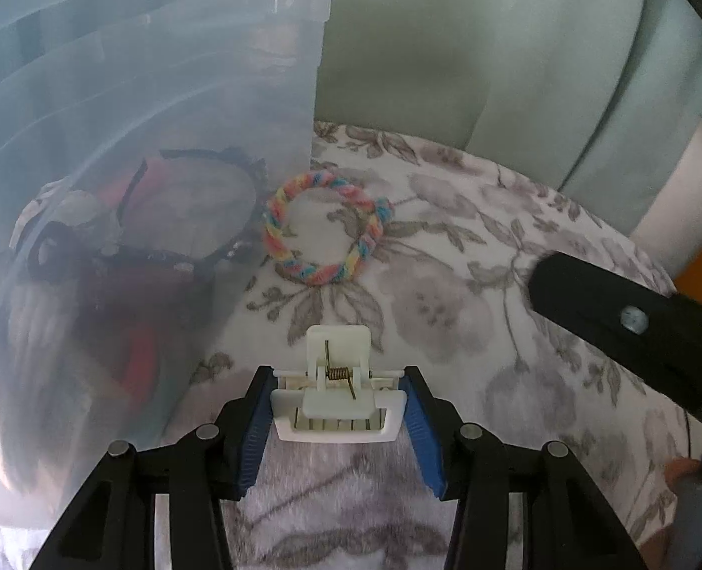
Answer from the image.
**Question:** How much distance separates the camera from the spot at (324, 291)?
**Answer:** 198 mm.

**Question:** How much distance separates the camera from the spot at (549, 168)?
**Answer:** 204 mm.

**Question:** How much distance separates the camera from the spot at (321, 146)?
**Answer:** 287 mm.

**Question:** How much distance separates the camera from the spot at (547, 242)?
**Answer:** 246 mm.

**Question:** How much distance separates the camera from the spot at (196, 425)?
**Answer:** 132 mm.

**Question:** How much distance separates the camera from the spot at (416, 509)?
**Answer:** 119 mm.

